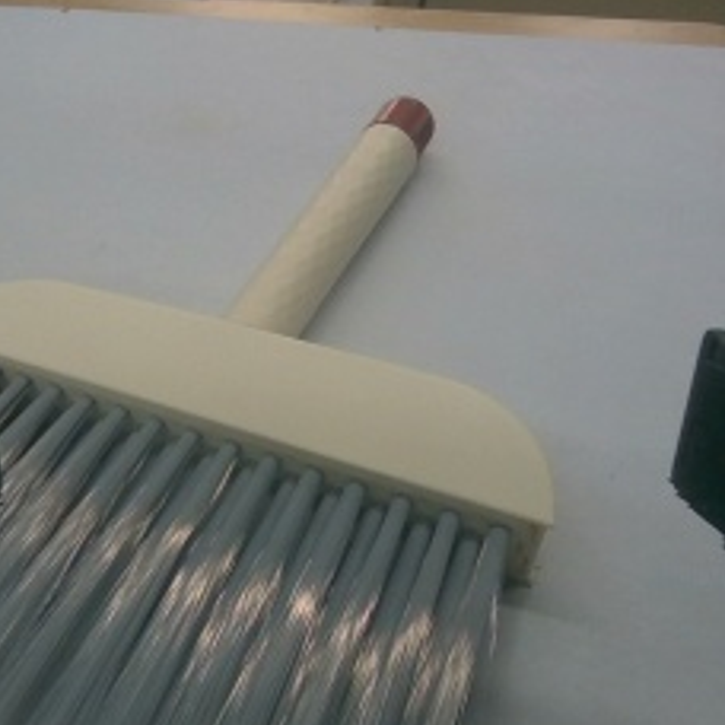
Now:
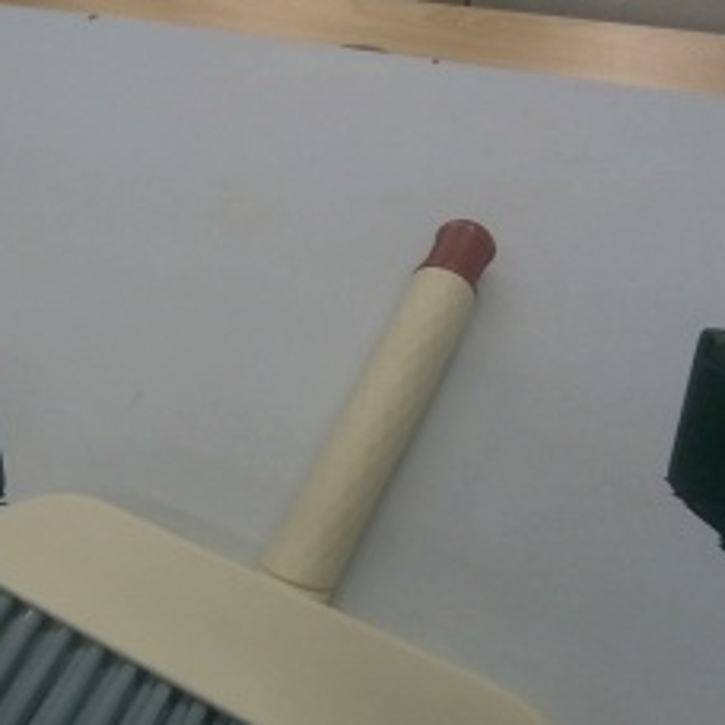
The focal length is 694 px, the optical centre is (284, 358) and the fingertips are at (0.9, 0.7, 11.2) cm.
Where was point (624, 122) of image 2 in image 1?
[548, 58]
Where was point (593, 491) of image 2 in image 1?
[534, 290]
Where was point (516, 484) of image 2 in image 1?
[461, 286]
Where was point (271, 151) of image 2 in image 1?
[229, 83]
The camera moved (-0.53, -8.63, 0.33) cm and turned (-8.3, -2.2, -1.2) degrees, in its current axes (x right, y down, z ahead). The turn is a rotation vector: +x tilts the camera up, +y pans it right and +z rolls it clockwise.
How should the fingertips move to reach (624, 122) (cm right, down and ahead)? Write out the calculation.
Match in image 1: (548, 58)
Lens distortion: small
With the camera's turn undone = (548, 58) rotated by (8.3, 2.2, 1.2) degrees = (609, -70)
Shift in y = -70 − 122 = -192 px
Pixels from centre = -70 − 358 = -428 px
Depth = (focal length × move down − pixels from centre × move ahead) ÷ shift = (694 × (-8.63) − (-428) × 0.33) ÷ (-192) = (-5989.22 − (-141.24)) ÷ (-192) = -5847.98 ÷ (-192) = 30.5 cm
Right of the camera ≈ 15.1 cm
Down from the camera ≈ -10.5 cm
Offset = (right, down, depth) − fingertips = (15.1, -10.5, 30.5) − (0.9, 0.7, 11.2) = (14.2, -11.2, 19.3) cm
Between the fingers? no
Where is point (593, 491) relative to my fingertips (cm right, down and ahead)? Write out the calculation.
Match in image 1: (534, 290)
Lens distortion: small
With the camera's turn undone = (534, 290) rotated by (8.3, 2.2, 1.2) degrees = (574, 190)
Shift in y = 190 − 491 = -301 px
Pixels from centre = 190 − 358 = -168 px
Depth = (focal length × move down − pixels from centre × move ahead) ÷ shift = (694 × (-8.63) − (-168) × 0.33) ÷ (-301) = (-5989.22 − (-55.44)) ÷ (-301) = -5933.78 ÷ (-301) = 19.7 cm
Right of the camera = (x − centre x) × depth ÷ focal length = (593 − 284) × 19.7 ÷ 694 = 8.8 cm
Down from the camera = (y − centre y) × depth ÷ focal length = (491 − 358) × 19.7 ÷ 694 = 3.8 cm
Offset = (right, down, depth) − fingertips = (8.8, 3.8, 19.7) − (0.9, 0.7, 11.2) = (7.9, 3.1, 8.5) cm
Between the fingers? no
